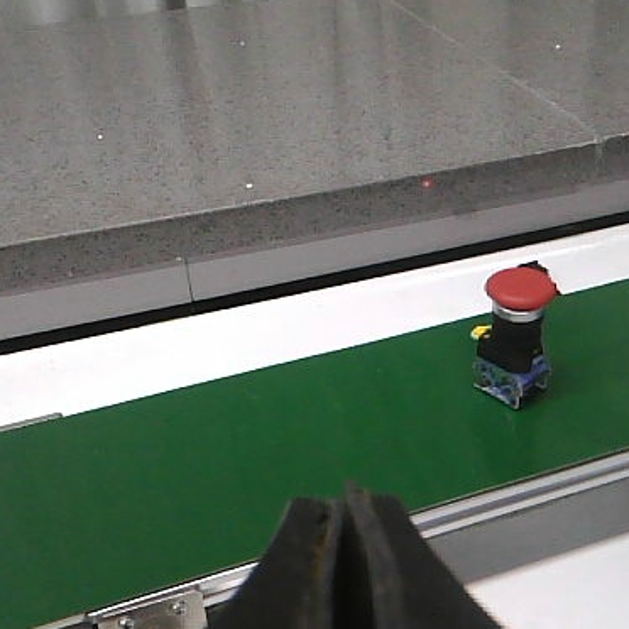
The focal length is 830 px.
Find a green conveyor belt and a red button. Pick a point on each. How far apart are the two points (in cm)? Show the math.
Green conveyor belt: at (60, 518), depth ≈ 43.7 cm
Red button: at (523, 288), depth ≈ 46.2 cm
Difference in the image plane ≈ 27.6 cm
Depth difference = 46.2 - 43.7 = 2.5 cm
Distance = sqrt(difference in the image plane^2 + depth difference^2) = sqrt(27.6^2 + 2.5^2) = 27.7 cm
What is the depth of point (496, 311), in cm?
46.8
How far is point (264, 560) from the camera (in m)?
0.092
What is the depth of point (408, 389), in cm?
50.8
